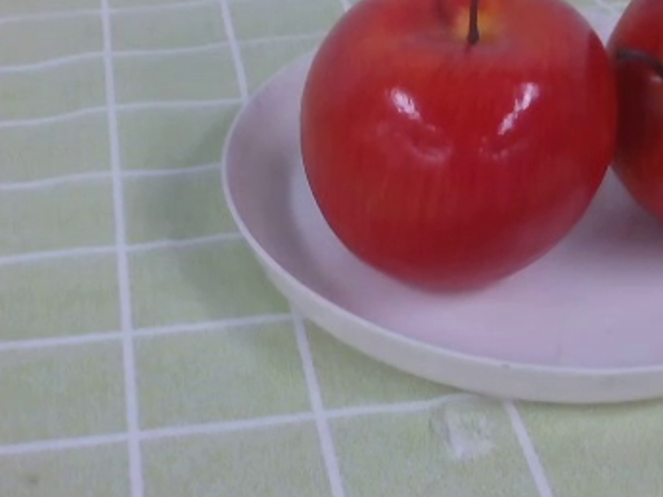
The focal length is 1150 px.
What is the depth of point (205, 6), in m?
0.465
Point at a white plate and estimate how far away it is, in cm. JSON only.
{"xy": [568, 338], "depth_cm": 30.6}
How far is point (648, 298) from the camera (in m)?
0.315
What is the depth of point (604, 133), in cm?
29.0
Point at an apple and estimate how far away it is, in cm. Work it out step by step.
Position in the image: (460, 125)
Edge pixels: (322, 43), (585, 207)
Size in the image = √((585 - 322)² + (207 - 43)²) = 310 px
Physical size ≈ 8.0 cm
Distance from the camera = focal length · physical size / size in the image = 1150 · 8.0 / 310 = 29.7 cm
